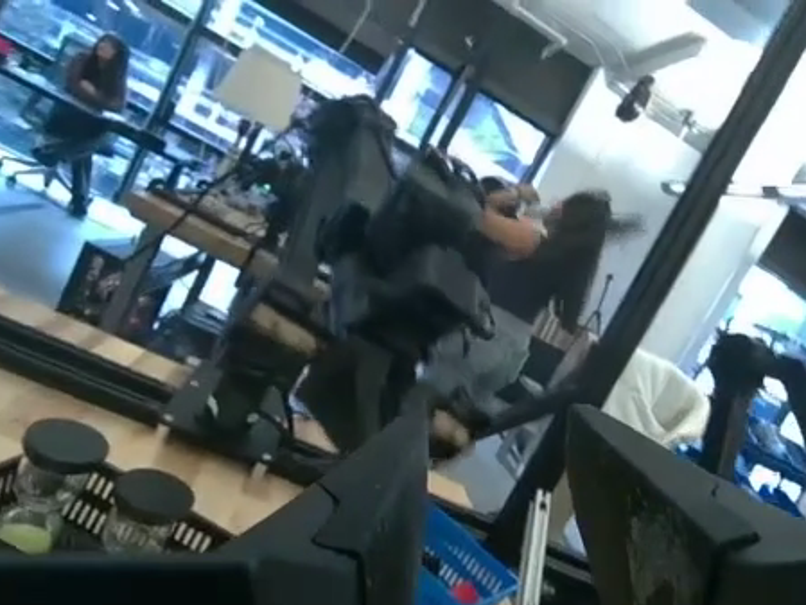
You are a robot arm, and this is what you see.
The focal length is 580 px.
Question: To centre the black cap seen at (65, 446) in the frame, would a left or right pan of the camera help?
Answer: Left

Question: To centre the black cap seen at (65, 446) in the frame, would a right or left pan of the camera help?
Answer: Left

